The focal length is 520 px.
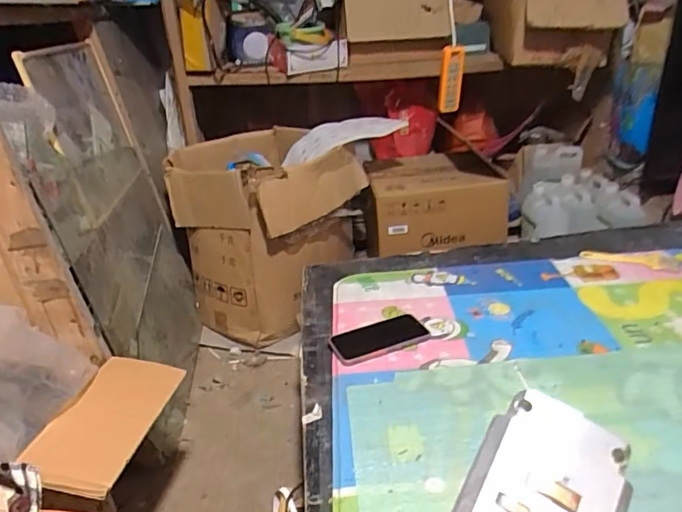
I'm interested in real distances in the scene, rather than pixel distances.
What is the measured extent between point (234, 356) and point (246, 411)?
0.20 metres

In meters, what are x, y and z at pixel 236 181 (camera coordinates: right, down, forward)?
(-0.237, -0.168, 1.183)

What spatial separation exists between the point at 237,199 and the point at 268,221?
99 mm

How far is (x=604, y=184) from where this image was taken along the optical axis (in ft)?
5.29

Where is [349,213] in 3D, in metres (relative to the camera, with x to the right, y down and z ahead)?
(0.022, -0.108, 1.315)

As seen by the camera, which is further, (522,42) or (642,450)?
(522,42)

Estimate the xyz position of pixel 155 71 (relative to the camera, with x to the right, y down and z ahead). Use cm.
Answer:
(-54.8, -54.5, 154.1)

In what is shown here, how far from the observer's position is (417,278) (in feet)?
3.36

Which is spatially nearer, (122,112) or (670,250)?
(670,250)

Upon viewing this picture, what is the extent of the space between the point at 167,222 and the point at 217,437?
563mm

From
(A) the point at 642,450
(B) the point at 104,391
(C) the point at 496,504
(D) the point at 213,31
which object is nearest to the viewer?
(C) the point at 496,504

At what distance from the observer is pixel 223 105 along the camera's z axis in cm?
155.1

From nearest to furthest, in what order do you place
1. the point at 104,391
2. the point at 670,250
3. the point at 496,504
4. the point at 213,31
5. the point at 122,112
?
the point at 496,504, the point at 104,391, the point at 670,250, the point at 122,112, the point at 213,31

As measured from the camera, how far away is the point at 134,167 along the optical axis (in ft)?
4.04

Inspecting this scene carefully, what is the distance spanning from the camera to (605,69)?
1453 mm

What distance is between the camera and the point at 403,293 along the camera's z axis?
38.27 inches

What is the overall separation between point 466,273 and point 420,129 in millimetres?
782

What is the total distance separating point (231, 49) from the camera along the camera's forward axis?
1454 mm

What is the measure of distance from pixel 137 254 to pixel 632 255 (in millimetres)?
1103

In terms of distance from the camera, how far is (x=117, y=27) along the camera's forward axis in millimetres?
1319

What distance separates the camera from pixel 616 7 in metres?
1.29

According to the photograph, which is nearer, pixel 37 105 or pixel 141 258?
pixel 37 105

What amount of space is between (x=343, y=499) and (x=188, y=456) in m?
0.58
